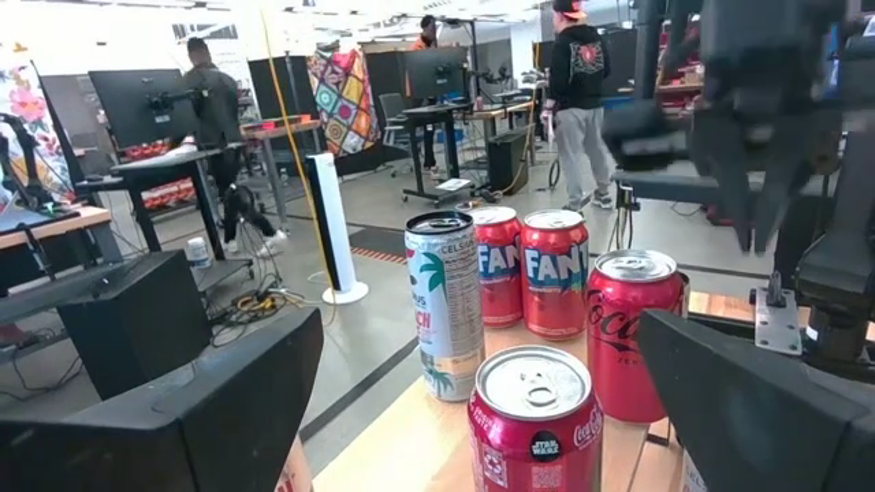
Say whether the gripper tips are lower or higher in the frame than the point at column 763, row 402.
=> higher
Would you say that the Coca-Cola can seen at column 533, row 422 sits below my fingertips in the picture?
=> yes
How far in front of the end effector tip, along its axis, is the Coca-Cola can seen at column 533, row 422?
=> 5.8 centimeters
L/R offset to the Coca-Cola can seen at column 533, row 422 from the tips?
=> right: 3.0 centimeters
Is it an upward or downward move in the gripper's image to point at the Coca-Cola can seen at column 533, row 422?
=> down
